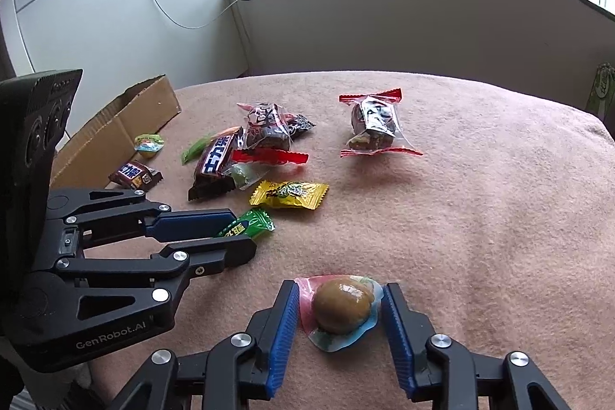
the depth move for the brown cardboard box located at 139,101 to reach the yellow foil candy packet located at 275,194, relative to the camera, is closer
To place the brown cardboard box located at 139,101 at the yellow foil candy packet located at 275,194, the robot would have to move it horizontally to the right in the image.
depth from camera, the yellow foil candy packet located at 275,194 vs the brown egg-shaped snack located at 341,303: farther
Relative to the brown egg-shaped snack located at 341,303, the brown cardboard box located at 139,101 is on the left in the image.
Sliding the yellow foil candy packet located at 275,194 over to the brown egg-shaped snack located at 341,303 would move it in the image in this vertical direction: down.
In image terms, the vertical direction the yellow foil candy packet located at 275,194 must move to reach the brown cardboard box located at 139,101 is up.
